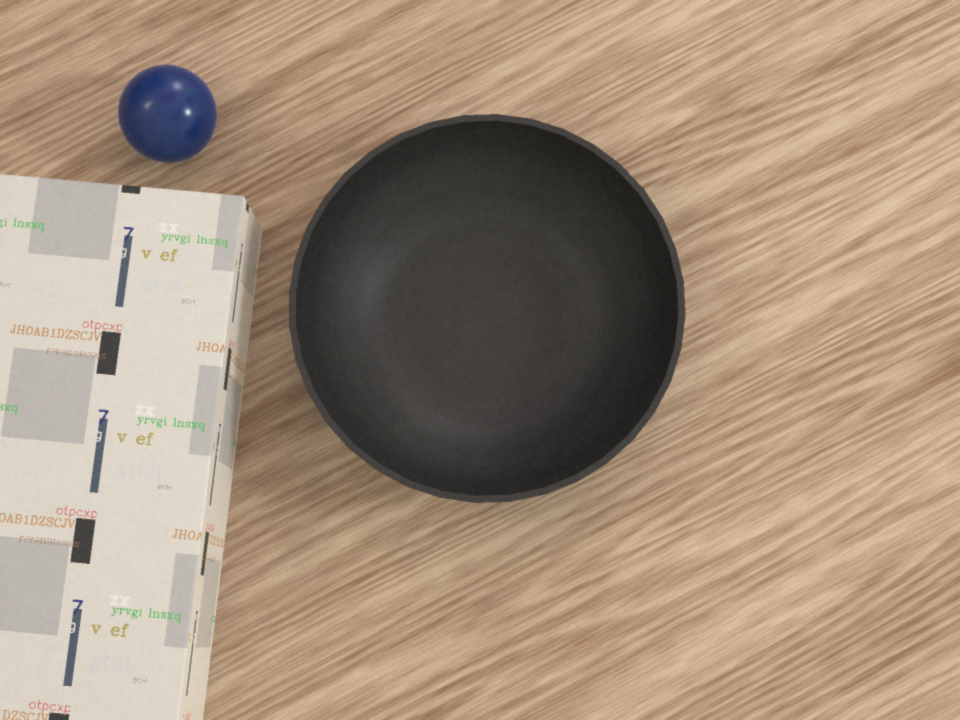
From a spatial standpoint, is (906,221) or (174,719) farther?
(906,221)

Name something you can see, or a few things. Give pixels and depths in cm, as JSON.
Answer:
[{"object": "bowl", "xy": [486, 308], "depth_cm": 71.8}]

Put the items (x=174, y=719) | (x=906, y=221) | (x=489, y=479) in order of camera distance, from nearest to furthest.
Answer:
(x=174, y=719) < (x=489, y=479) < (x=906, y=221)

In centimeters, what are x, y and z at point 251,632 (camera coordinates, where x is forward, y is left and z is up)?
(69.8, 10.1, -12.0)

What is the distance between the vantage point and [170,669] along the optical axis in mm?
639

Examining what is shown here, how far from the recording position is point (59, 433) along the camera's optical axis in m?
0.66

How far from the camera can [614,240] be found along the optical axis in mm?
707

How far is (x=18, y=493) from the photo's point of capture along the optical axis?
651mm

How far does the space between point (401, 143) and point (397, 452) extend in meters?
0.14

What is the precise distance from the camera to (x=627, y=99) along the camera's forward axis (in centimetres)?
73.8

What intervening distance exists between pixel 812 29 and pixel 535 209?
159 mm

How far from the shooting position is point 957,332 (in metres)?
0.72

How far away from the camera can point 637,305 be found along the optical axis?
27.61 inches

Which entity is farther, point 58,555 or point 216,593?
point 216,593

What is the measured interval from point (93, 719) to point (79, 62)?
0.30 meters

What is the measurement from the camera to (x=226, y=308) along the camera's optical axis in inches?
26.14

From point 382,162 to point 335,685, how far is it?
0.23 metres

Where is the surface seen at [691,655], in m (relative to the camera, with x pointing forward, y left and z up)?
(0.695, -0.093, -0.130)
